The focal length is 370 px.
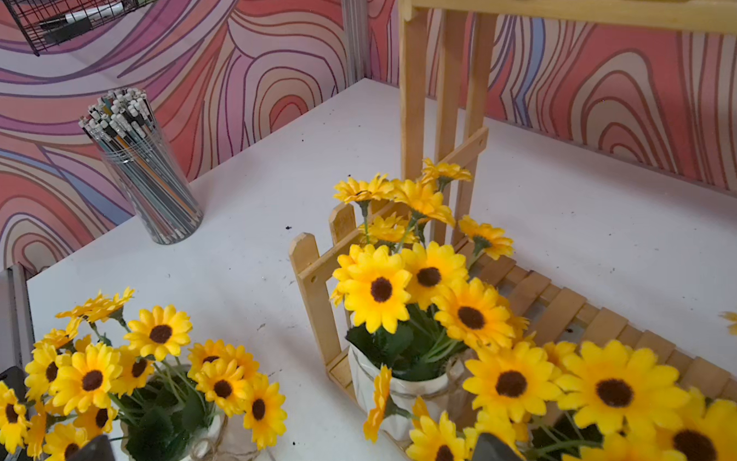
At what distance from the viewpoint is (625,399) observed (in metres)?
0.158

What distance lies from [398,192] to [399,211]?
0.081ft

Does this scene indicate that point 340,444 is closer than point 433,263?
No

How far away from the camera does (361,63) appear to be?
80.5 cm

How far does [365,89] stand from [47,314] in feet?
2.138

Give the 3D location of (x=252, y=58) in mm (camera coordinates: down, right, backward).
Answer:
(-290, -213, -648)

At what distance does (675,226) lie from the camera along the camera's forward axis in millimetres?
462

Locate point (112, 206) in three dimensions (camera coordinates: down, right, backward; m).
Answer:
(-0.039, -0.440, -0.561)

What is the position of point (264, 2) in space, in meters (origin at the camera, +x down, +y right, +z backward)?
(-0.366, -0.182, -0.623)

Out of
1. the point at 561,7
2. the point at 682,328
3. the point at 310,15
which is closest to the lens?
the point at 561,7

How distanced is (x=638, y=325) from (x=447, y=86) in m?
0.272

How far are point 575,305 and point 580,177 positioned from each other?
0.214 meters

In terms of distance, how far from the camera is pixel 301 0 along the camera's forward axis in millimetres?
671

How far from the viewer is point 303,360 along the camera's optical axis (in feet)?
1.197

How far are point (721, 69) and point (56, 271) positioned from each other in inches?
33.68

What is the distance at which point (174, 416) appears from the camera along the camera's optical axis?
256mm

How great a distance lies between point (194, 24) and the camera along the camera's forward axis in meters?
0.554

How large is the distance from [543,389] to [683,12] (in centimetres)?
13.7

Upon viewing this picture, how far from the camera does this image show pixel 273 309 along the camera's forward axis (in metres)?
0.409

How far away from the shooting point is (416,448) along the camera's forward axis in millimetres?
189

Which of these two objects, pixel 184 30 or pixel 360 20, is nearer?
pixel 184 30

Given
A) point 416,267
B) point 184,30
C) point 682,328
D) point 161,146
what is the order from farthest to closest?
1. point 184,30
2. point 161,146
3. point 682,328
4. point 416,267

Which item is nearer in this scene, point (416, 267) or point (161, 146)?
point (416, 267)
